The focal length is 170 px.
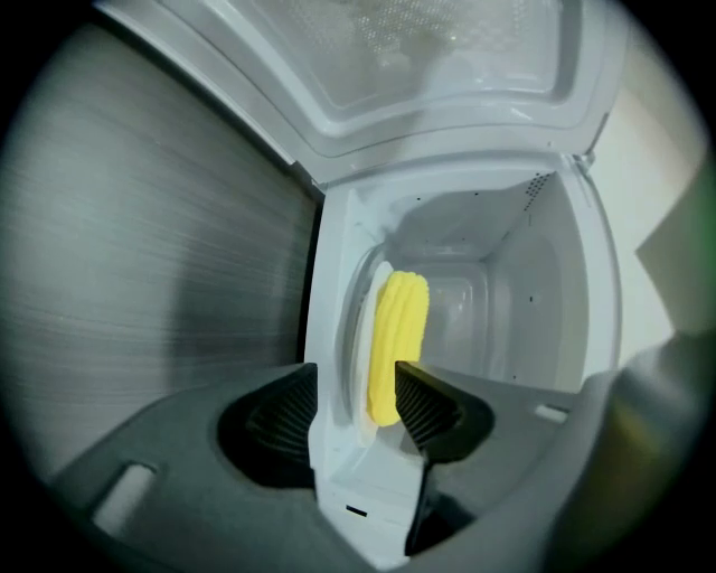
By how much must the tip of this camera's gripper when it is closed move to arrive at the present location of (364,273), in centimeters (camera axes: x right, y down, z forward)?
(-0.2, -6.4, 4.8)

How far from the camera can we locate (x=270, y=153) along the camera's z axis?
0.355 ft

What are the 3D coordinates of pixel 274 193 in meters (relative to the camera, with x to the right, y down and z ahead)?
(-0.069, -0.076, 0.121)

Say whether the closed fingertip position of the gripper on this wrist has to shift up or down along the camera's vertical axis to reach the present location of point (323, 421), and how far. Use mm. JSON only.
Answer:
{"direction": "down", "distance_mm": 64}

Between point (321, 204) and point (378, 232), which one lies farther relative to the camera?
point (378, 232)

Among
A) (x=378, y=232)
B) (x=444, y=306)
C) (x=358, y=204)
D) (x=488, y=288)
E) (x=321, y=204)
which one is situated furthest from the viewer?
(x=444, y=306)

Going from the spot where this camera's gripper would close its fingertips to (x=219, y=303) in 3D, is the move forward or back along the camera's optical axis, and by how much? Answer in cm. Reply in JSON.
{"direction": "back", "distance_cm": 1.9}

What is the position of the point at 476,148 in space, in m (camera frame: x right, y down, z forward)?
(0.084, -0.097, 0.085)

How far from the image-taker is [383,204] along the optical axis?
159 millimetres

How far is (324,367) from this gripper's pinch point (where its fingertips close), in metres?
0.042

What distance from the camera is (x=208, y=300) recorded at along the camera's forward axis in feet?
0.278

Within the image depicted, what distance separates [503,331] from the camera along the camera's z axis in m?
0.213

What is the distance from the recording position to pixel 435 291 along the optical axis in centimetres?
33.4

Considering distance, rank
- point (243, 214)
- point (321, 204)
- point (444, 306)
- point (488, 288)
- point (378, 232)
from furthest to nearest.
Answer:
point (444, 306)
point (488, 288)
point (378, 232)
point (321, 204)
point (243, 214)

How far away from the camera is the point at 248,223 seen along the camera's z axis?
10.6 centimetres

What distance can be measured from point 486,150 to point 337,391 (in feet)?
0.729

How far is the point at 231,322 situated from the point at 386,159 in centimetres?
16.6

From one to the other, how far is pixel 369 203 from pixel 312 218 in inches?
2.36

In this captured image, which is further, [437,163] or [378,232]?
[378,232]

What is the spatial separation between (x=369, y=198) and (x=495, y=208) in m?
0.136

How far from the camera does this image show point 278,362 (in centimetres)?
13.1

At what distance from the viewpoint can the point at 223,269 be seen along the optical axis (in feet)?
0.303

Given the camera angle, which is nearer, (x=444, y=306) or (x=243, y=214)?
(x=243, y=214)

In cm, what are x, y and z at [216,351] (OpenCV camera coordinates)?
(-9.3, 4.4, 8.8)

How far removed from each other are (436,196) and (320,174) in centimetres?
11.3

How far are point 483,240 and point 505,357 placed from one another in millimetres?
185

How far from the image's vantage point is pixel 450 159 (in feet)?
0.330
